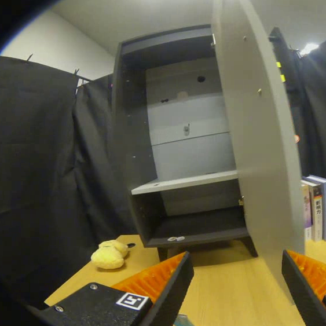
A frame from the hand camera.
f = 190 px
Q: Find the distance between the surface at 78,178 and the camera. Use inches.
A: About 47.3 inches.
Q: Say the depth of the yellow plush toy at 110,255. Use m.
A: I'd say 0.654 meters.
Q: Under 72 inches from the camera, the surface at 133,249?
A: yes
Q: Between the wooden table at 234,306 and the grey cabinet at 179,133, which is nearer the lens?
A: The wooden table.
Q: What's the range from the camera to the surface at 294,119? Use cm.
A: 90.4 centimeters.
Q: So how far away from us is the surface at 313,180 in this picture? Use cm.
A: Approximately 45.1 centimeters.
